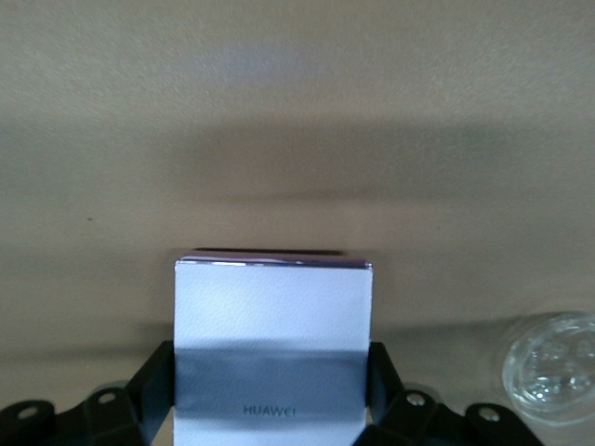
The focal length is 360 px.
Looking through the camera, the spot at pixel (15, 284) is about 149 mm away.
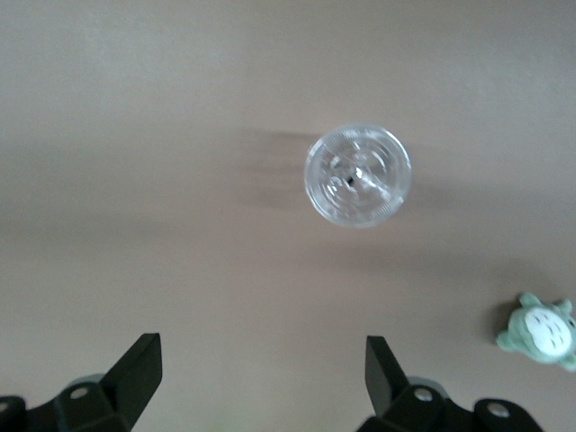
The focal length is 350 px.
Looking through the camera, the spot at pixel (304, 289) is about 520 mm away.
